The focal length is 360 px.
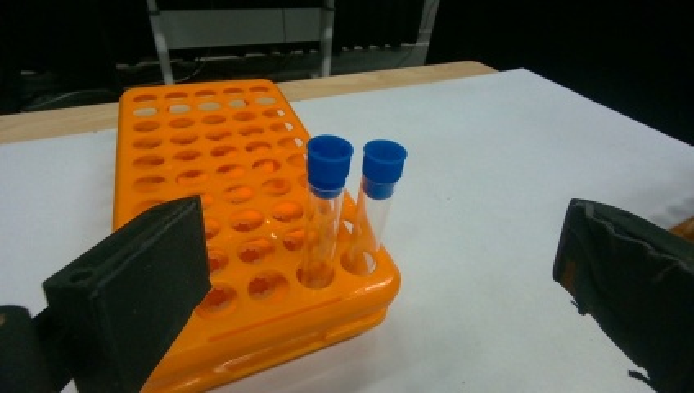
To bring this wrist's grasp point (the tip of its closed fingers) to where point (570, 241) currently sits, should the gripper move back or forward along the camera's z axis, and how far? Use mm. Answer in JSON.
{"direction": "back", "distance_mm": 36}

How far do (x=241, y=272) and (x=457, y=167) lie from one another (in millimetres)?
239

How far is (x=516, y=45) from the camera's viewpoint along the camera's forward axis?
111.6 centimetres

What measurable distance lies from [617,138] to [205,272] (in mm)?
498

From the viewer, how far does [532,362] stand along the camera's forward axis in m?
0.195

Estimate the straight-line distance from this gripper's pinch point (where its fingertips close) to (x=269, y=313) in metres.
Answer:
0.069

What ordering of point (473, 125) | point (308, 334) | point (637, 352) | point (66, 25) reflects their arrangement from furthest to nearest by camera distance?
point (66, 25) > point (473, 125) > point (308, 334) > point (637, 352)

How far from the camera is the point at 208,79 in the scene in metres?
1.816

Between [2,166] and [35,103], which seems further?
[35,103]

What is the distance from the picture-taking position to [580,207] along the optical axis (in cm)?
7.6

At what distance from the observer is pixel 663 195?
1.107 ft

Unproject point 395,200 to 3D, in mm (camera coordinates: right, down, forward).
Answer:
(39, 3, 290)

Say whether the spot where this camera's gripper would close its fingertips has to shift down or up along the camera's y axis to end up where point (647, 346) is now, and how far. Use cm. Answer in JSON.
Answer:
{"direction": "down", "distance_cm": 1.9}

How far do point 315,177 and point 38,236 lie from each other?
0.211 meters

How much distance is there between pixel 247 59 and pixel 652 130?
200.5 centimetres

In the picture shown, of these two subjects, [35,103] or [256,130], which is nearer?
[256,130]

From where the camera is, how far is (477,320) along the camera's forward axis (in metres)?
0.212

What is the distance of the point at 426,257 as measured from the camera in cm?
24.6

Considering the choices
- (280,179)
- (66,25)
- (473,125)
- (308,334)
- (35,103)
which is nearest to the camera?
(308,334)

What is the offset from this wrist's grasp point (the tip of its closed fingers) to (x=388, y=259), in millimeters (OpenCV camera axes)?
(11, 24, 66)

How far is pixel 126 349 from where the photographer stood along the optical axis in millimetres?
61

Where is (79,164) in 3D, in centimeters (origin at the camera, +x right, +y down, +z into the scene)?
(-21.4, -2.6, 28.2)

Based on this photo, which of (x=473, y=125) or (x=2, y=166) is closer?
(x=2, y=166)

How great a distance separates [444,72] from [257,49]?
5.779ft

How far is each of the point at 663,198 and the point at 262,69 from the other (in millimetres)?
1956

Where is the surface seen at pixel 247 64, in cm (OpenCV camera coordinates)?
(-56.2, -75.1, 200.6)

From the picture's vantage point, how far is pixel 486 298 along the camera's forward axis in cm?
22.5
